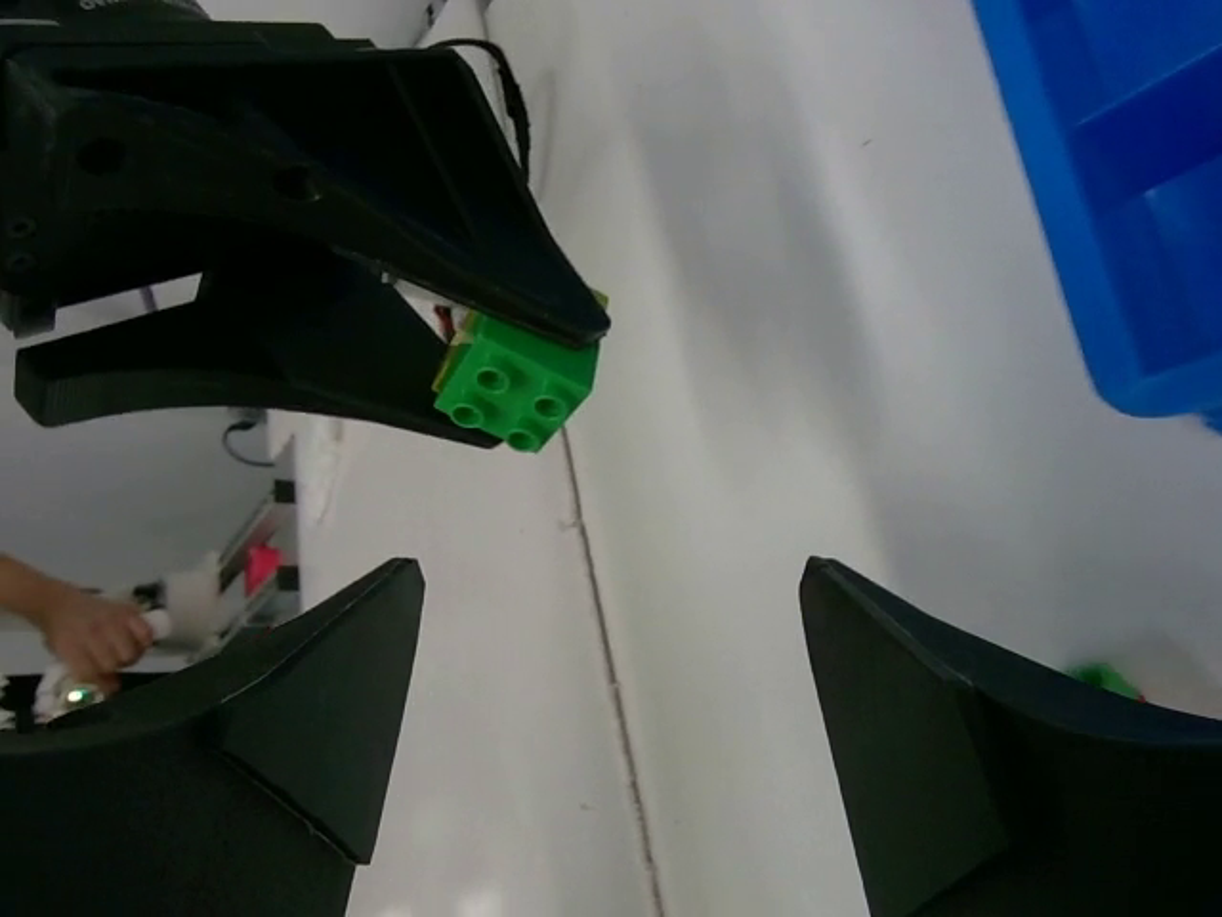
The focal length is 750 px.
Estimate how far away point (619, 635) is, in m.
0.431
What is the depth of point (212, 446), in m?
1.411
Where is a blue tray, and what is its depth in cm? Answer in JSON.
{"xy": [1110, 81], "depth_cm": 25.7}
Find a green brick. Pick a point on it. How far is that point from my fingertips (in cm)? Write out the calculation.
Where the fingertips would meet: pixel (610, 577), depth: about 14.9 cm
Green brick: pixel (516, 386), depth: about 19.2 cm
Forward = object depth - fingertip depth = 19.2 - 14.9 = 4.3 cm
Right of the fingertips: about -2.5 cm
Down from the fingertips: about -4.2 cm
Distance = sqrt(forward^2 + right^2 + down^2) = sqrt(4.3^2 + (-2.5)^2 + (-4.2)^2) = 6.5 cm
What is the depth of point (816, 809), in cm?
32.2
